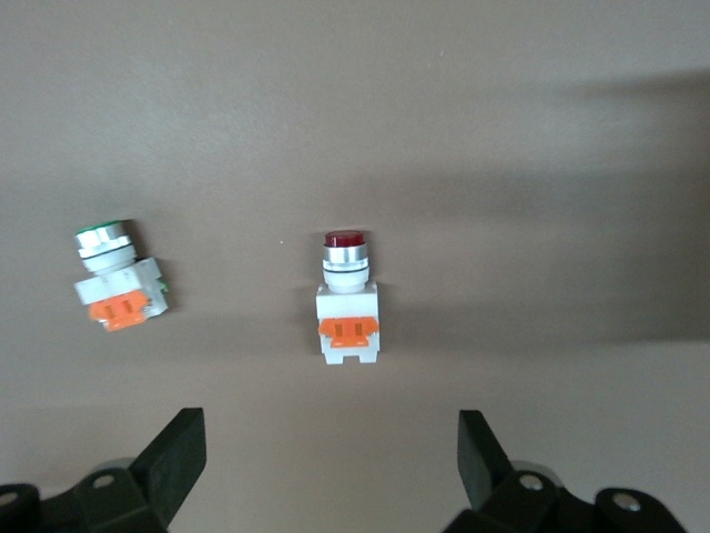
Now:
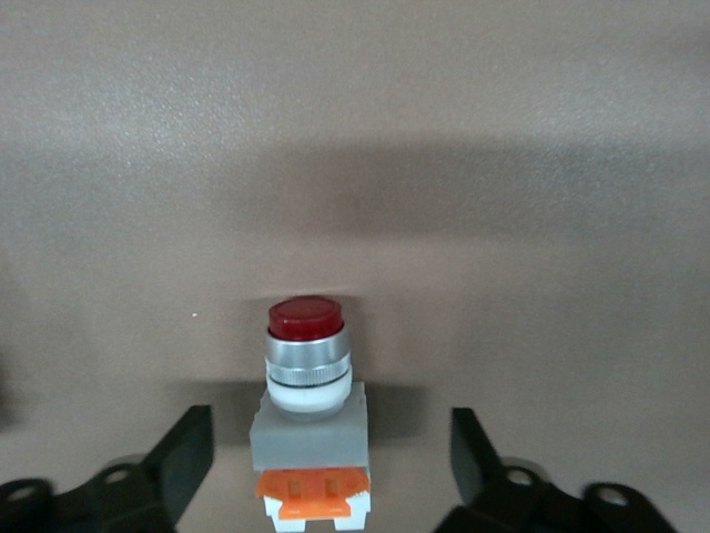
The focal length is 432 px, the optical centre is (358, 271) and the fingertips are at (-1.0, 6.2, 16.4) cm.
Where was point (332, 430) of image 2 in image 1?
[359, 296]
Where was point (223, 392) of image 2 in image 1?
[297, 288]
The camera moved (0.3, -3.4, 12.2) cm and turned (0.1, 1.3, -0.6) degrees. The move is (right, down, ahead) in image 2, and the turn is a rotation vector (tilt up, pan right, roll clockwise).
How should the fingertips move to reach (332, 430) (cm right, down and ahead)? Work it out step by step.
Match in image 1: (359, 296)
Lens distortion: small
Without the rotation = (359, 296) rotated by (-0.1, -1.3, 0.6) degrees = (349, 297)
Shift in y = 297 − 430 = -133 px
Pixels from centre = 297 − 271 = 26 px
Depth = (focal length × move down − pixels from centre × move ahead) ÷ shift = (432 × (-3.4) − 26 × 12.2) ÷ (-133) = (-1468.8 − 317.2) ÷ (-133) = -1786 ÷ (-133) = 13.4 cm
Right of the camera = (x − centre x) × depth ÷ focal length = (332 − 358) × 13.4 ÷ 432 = -0.8 cm
Down from the camera = (y − centre y) × depth ÷ focal length = (430 − 271) × 13.4 ÷ 432 = 4.9 cm
From the fingertips = (right, down, depth) − fingertips = (-0.8, 4.9, 13.4) − (-1.0, 6.2, 16.4) = (0.2, -1.3, -3.0) cm
If I closed now, would that point be between the fingertips? maybe
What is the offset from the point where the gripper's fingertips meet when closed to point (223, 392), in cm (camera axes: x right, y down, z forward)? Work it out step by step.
Match in image 1: (297, 288)
Lens distortion: small
Without the rotation = (297, 288) rotated by (-0.1, -1.3, 0.6) degrees = (287, 288)
Shift in y = 288 − 392 = -104 px
Pixels from centre = 288 − 271 = 17 px
Depth = (focal length × move down − pixels from centre × move ahead) ÷ shift = (432 × (-3.4) − 17 × 12.2) ÷ (-104) = (-1468.8 − 207.4) ÷ (-104) = -1676.2 ÷ (-104) = 16.1 cm
Right of the camera = (x − centre x) × depth ÷ focal length = (223 − 358) × 16.1 ÷ 432 = -5.0 cm
Down from the camera = (y − centre y) × depth ÷ focal length = (392 − 271) × 16.1 ÷ 432 = 4.5 cm
From the fingertips = (right, down, depth) − fingertips = (-5.0, 4.5, 16.1) − (-1.0, 6.2, 16.4) = (-4.0, -1.7, -0.3) cm
If I closed now, would that point be between the fingertips? maybe
